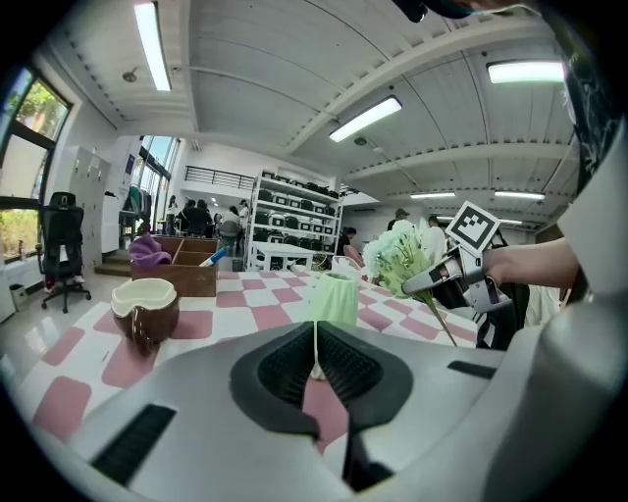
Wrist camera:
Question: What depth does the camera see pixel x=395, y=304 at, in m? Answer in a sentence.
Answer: Pixel x=395, y=304 sits 0.39 m from the camera.

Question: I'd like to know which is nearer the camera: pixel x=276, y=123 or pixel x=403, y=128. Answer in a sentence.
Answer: Looking at pixel x=276, y=123 and pixel x=403, y=128, what sits nearer the lens is pixel x=403, y=128.

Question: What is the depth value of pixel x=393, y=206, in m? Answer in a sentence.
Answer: Pixel x=393, y=206 is at a depth of 4.77 m.

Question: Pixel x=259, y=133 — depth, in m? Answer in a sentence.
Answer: In this image, the depth of pixel x=259, y=133 is roughly 2.45 m.

